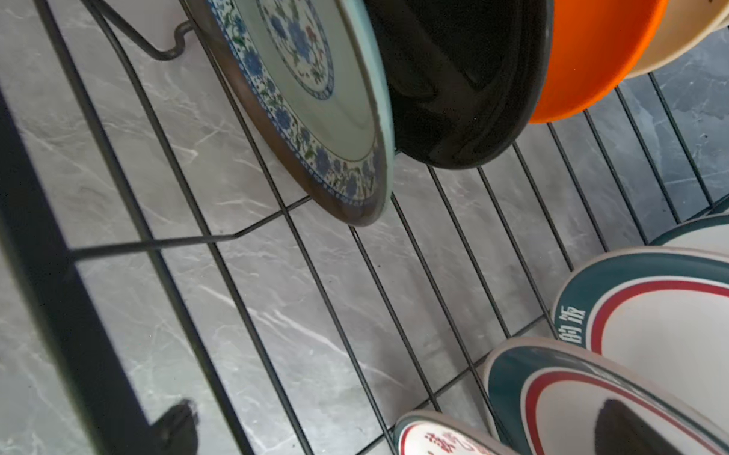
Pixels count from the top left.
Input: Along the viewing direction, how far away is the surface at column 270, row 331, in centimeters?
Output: 22.8cm
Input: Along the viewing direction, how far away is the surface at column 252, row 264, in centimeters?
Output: 22.8cm
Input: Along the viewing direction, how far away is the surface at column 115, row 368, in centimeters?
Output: 6.8cm
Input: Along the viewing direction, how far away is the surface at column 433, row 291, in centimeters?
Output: 23.9cm
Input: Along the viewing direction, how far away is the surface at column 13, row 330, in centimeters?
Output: 21.5cm
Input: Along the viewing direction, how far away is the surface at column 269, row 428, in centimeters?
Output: 22.7cm
